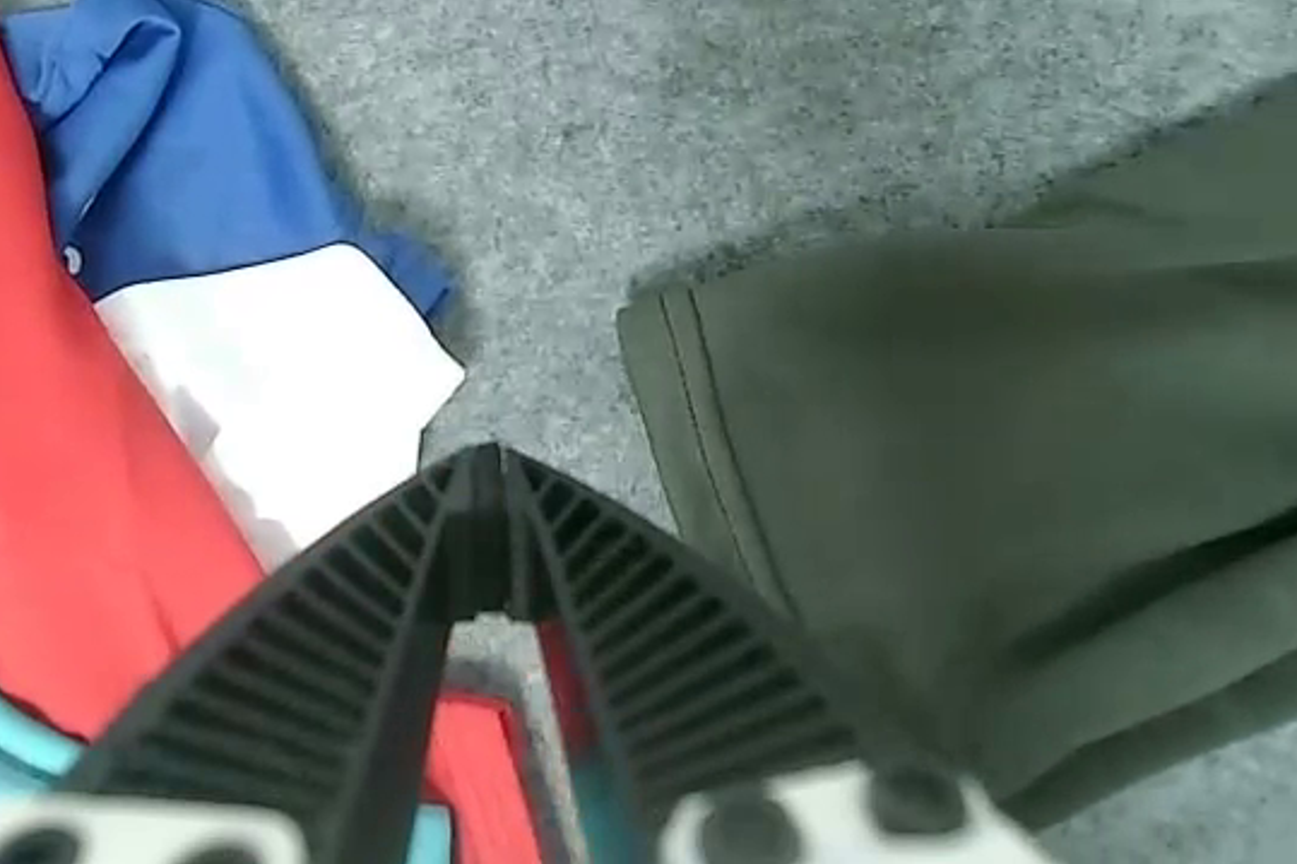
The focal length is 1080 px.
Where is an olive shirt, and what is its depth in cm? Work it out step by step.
Location: (1004, 436)
Edges: (986, 229), (1162, 768)
Apparent span = √((1162 − 986)² + (768 − 229)²) = 567 px
Actual span ≈ 13.4 cm
Distance from the camera = focal length × actual span / apparent span = 1080 × 13.4 / 567 = 25.5 cm
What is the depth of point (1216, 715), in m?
0.257
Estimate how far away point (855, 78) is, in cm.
27.2
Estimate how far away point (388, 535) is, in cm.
11.2
